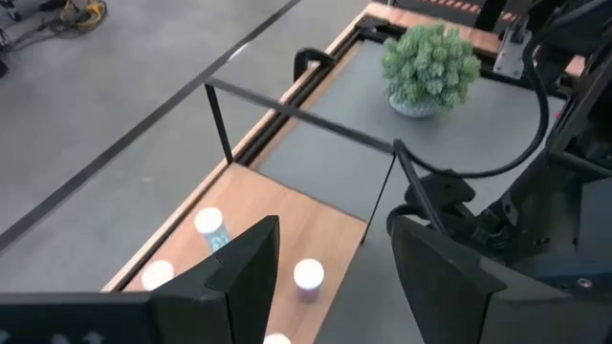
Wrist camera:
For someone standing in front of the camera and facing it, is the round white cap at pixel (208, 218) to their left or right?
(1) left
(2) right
2
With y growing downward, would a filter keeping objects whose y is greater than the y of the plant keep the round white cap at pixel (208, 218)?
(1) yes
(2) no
1
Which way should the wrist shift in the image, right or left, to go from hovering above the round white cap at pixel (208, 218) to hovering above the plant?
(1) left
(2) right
2
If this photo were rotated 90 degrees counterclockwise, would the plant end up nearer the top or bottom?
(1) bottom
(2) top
2
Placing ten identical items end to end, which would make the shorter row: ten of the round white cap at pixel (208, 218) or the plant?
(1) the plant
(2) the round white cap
2
